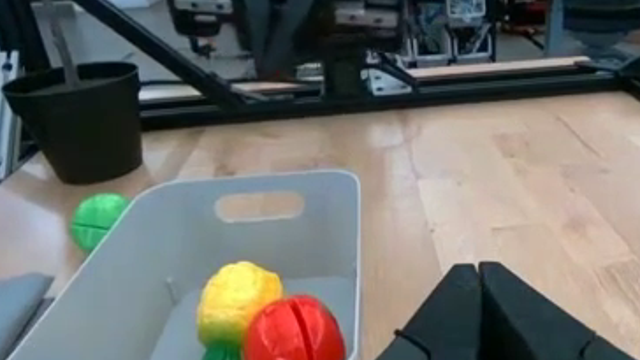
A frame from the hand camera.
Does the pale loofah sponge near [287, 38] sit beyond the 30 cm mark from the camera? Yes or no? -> Can't see any pale loofah sponge.
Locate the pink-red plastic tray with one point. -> Not in frame.
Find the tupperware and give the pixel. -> [189, 283]
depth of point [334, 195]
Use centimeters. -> About 36.4 cm.
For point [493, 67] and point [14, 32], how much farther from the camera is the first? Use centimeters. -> About 10.6 cm.
